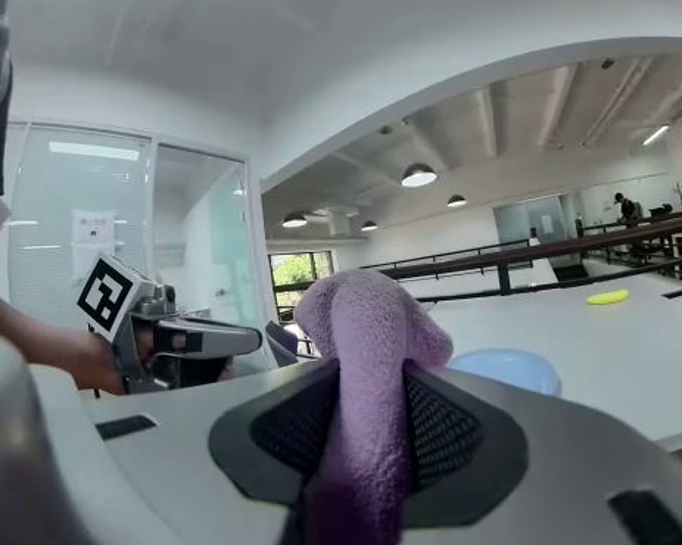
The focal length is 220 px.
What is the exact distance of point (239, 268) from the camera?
250.5 centimetres

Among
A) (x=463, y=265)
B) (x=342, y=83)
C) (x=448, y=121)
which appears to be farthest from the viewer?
(x=448, y=121)

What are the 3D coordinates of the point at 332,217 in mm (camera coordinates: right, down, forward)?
(-259, -1495, 5938)

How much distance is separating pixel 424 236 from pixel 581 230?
4.853 m

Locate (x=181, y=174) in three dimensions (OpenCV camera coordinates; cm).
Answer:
(-171.3, -98.1, 201.0)

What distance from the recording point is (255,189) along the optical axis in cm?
243.3

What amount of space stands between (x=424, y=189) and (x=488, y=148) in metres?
2.371

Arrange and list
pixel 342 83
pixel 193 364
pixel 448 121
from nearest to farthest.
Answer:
pixel 193 364, pixel 342 83, pixel 448 121

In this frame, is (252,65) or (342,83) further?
(252,65)

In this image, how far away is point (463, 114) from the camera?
3.625m

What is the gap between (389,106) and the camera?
57.25 inches

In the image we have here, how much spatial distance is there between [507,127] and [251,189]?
6032 millimetres

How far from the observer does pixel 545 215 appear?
4.823m

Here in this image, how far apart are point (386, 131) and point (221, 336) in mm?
3517

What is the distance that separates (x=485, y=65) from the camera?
3.080 feet

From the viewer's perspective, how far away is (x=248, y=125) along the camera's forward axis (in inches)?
93.11

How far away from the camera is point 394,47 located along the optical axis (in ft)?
4.428

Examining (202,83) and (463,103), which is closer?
(202,83)

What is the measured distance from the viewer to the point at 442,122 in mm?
3973

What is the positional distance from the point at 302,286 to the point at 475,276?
610.9 cm

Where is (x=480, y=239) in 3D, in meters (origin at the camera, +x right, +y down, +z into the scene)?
(4.294, -0.974, 5.966)

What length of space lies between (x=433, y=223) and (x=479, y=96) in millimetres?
4112

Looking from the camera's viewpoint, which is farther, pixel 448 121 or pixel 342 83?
pixel 448 121
